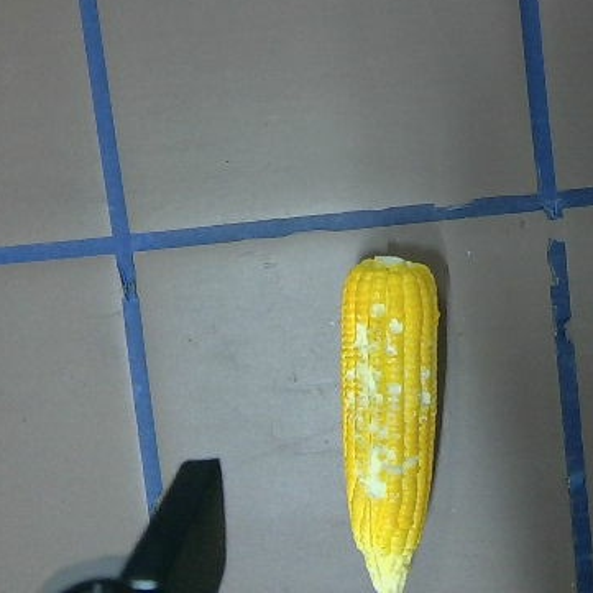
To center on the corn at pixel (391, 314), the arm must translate left.
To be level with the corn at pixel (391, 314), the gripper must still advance 213 millimetres.
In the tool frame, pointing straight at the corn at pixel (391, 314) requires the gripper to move down.
